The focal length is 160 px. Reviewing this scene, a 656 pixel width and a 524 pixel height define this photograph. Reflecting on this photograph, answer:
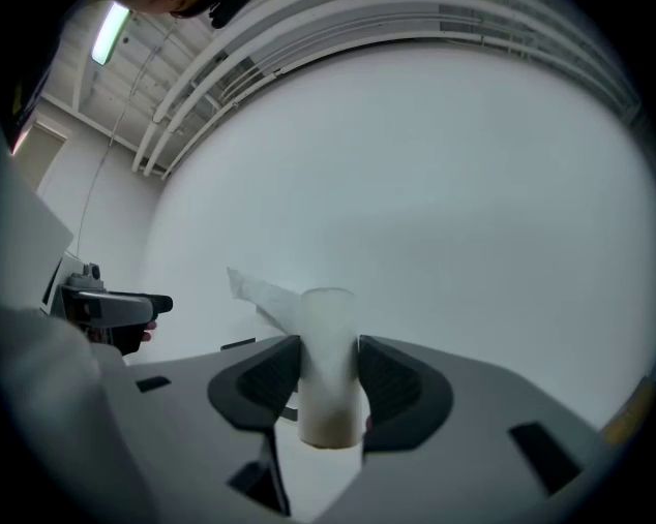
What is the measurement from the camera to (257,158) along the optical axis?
1.451 ft

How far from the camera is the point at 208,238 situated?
1.475 feet

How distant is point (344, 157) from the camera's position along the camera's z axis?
0.992 ft

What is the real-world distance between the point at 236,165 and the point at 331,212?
497 millimetres

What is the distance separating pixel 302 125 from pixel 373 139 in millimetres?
264

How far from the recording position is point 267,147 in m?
0.436

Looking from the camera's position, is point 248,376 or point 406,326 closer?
point 248,376

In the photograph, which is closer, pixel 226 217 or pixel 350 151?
pixel 350 151

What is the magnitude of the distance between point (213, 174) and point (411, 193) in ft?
2.655

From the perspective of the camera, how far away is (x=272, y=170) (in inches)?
15.29

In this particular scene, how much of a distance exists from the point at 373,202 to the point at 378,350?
0.243 meters

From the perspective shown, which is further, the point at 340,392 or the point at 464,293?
the point at 464,293

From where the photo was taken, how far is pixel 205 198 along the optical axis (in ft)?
1.767

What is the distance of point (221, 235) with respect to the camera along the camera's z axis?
41.6cm

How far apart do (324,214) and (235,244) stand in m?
0.259

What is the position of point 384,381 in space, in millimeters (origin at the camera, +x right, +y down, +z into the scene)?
(29, 64, 68)

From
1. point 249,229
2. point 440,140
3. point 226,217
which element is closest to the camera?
point 440,140

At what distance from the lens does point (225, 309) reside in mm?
350

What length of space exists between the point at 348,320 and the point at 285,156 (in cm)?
46.0

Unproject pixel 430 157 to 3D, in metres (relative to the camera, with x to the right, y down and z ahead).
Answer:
(0.195, -0.198, 0.229)

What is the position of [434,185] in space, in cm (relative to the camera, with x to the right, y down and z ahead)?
(18.1, -13.1, 21.9)

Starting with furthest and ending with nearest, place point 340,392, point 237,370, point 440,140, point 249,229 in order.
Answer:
point 249,229, point 440,140, point 340,392, point 237,370

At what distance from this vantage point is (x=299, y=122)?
40.9 centimetres
